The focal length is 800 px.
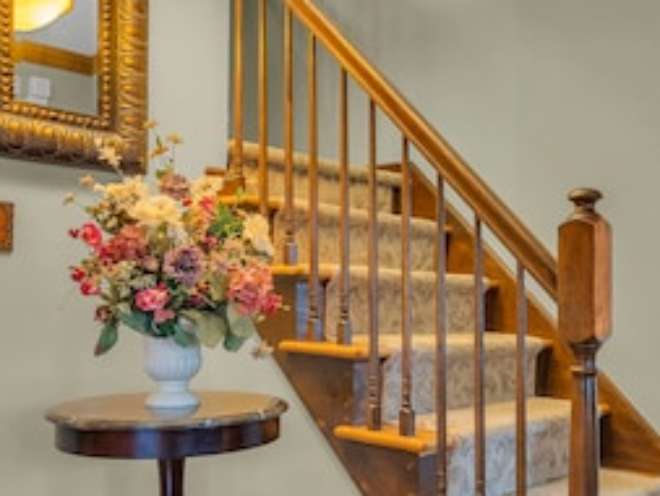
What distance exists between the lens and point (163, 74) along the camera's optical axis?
254 cm

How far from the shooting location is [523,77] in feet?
9.86

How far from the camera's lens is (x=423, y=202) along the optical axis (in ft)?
11.2

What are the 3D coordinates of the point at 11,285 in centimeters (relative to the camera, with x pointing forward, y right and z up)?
(219, -84, -11)

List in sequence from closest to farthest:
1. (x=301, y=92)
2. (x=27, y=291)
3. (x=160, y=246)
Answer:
(x=160, y=246)
(x=27, y=291)
(x=301, y=92)

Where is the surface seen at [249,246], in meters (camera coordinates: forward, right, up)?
(1.93, -0.19, 0.00)

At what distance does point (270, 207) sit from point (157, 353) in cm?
74

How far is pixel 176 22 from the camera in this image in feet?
8.52

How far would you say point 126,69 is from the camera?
2.41 meters

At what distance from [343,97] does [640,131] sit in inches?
40.9

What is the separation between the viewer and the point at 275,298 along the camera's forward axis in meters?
1.91

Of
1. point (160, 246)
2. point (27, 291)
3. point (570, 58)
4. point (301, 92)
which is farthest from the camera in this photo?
point (301, 92)

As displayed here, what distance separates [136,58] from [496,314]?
1.64m

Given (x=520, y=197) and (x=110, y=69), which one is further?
(x=520, y=197)

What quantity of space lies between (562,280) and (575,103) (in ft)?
4.40

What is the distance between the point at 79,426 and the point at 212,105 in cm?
127

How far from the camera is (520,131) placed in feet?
9.84

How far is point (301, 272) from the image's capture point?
2325 millimetres

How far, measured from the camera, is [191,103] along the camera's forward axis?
8.62 ft

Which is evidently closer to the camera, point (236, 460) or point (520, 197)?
point (236, 460)

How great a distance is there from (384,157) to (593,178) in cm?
106

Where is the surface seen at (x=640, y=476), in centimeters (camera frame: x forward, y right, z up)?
(251, 102, -75)

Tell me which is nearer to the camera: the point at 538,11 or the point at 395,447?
the point at 395,447
